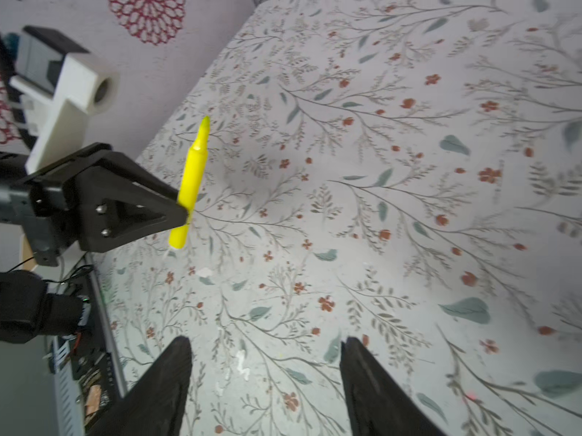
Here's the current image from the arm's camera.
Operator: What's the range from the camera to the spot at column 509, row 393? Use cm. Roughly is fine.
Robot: 20 centimeters
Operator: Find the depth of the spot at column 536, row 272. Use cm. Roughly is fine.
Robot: 22 centimeters
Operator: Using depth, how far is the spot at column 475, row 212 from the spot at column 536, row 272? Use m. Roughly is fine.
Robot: 0.06 meters
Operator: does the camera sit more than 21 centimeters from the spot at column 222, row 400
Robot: Yes
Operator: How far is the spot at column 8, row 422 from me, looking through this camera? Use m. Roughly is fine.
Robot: 0.40 meters
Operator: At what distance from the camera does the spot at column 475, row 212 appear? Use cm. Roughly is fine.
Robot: 26 centimeters
